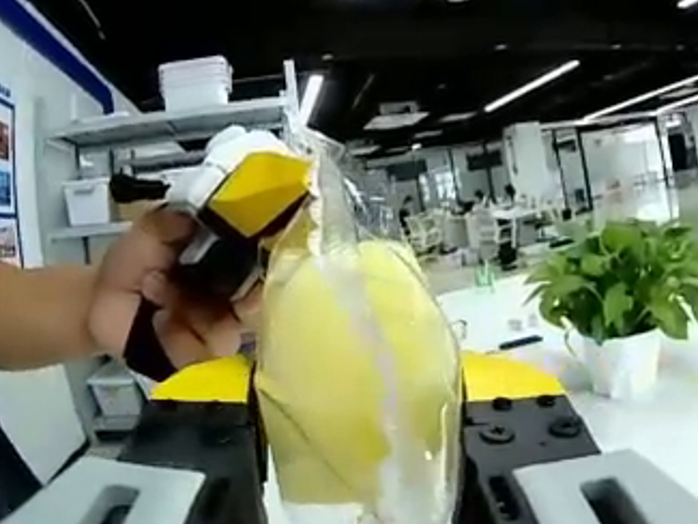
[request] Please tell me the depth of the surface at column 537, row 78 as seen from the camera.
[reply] around 4.81 meters
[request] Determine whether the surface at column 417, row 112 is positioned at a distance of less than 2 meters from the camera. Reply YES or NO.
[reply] NO
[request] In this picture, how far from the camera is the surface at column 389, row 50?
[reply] around 3.67 meters
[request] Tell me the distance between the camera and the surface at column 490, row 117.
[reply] around 5.53 meters
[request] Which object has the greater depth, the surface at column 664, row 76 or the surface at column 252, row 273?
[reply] the surface at column 664, row 76
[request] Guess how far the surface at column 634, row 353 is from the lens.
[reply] around 0.65 meters
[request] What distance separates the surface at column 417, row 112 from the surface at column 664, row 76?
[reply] around 3.40 meters
